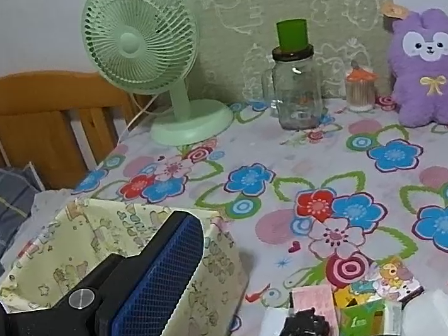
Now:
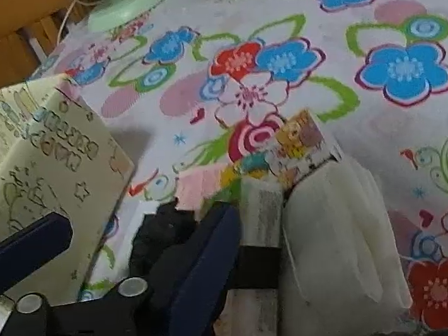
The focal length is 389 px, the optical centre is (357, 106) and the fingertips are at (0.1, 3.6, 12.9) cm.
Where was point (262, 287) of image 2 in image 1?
out of view
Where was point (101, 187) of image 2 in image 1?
[233, 295]
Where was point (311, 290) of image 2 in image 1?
out of view
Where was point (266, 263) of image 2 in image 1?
out of view
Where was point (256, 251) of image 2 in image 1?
out of view
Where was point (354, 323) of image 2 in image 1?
out of view
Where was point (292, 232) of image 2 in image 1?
[407, 326]
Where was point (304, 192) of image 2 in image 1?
[415, 306]
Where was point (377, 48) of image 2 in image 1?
[425, 208]
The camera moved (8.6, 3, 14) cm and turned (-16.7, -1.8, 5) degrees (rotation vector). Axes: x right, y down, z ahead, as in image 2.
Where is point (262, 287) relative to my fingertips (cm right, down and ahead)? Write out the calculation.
Same point in image 1: out of view, so can't triangulate
Depth ~ 14.0 cm
Right of the camera ~ -3.8 cm
Down from the camera ~ 7.2 cm
From the fingertips = (right, down, depth) - fingertips = (-3.8, 7.2, 14.0) - (0.1, 3.6, 12.9) = (-3.9, 3.6, 1.1) cm
Would the fingertips close on that exact spot? no
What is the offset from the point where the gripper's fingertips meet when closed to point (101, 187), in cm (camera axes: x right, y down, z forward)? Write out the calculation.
Same point in image 1: (233, 295)
Lens distortion: too large to triangulate
Depth ~ 22.9 cm
Right of the camera ~ -18.2 cm
Down from the camera ~ 5.8 cm
From the fingertips = (right, down, depth) - fingertips = (-18.2, 5.8, 22.9) - (0.1, 3.6, 12.9) = (-18.3, 2.2, 10.0) cm
Would the fingertips close on that exact spot? no
